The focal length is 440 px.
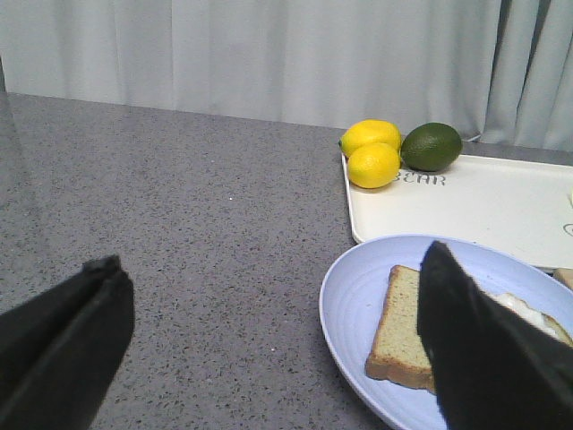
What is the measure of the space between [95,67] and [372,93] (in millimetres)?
459

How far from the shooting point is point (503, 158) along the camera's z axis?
2.333 feet

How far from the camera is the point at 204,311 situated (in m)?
0.359

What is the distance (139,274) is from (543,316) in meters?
0.336

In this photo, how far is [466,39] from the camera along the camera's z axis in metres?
0.680

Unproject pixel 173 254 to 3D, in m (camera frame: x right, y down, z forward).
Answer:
(-0.108, 0.057, 0.418)

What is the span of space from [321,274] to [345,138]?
0.827ft

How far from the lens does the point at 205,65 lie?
0.717 metres

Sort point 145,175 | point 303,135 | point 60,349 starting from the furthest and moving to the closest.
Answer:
point 303,135 → point 145,175 → point 60,349

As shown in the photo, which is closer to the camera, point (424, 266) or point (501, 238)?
point (424, 266)

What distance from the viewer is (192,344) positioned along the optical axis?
32.8cm

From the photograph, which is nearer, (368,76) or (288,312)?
(288,312)

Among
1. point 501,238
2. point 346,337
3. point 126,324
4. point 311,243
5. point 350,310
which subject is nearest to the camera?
point 126,324

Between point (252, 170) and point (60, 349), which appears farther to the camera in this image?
point (252, 170)

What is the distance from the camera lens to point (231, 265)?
0.411 m

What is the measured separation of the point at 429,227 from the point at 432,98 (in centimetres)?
31.7

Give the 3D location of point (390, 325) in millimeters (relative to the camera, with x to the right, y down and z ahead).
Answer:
(78, 98, 330)

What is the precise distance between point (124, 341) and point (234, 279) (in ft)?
0.999

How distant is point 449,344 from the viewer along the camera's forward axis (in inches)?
3.61

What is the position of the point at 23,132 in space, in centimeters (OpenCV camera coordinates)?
(-37.4, -8.9, 62.9)

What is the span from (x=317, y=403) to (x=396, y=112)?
55.7 centimetres

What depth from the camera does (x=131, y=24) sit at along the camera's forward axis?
2.260 feet

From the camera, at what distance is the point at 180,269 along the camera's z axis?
401 millimetres
